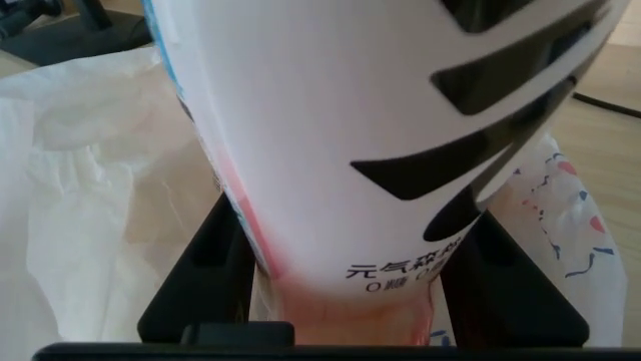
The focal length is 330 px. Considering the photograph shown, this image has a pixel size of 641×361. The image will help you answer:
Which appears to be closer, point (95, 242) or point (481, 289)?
point (481, 289)

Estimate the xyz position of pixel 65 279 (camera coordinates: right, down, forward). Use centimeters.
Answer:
(-10.3, 4.0, 13.3)

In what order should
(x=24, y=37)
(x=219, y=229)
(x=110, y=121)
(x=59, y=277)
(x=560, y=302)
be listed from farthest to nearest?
(x=24, y=37)
(x=110, y=121)
(x=59, y=277)
(x=219, y=229)
(x=560, y=302)

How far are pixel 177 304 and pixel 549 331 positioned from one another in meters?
0.076

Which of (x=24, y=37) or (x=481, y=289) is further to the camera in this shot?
(x=24, y=37)

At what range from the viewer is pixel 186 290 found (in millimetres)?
73

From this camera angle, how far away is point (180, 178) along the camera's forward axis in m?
0.212

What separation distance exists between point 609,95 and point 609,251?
0.210 meters

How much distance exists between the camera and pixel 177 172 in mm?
214

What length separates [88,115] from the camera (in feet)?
0.534

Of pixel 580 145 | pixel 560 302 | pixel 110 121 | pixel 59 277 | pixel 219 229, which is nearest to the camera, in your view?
pixel 560 302

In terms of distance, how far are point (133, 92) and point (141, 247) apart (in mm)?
85

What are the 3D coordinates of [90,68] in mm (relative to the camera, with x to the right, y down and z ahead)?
(-111, -55, 158)

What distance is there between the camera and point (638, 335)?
0.135 m

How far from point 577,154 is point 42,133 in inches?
11.90

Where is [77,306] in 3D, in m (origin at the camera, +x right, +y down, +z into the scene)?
(-0.097, 0.050, 0.131)

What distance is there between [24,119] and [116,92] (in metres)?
0.045

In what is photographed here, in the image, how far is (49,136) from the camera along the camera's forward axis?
0.147m

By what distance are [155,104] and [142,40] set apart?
319 millimetres

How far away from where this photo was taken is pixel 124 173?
0.186 metres

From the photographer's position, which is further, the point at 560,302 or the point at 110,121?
the point at 110,121

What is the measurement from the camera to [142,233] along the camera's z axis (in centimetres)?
18.4

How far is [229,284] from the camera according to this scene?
0.075m
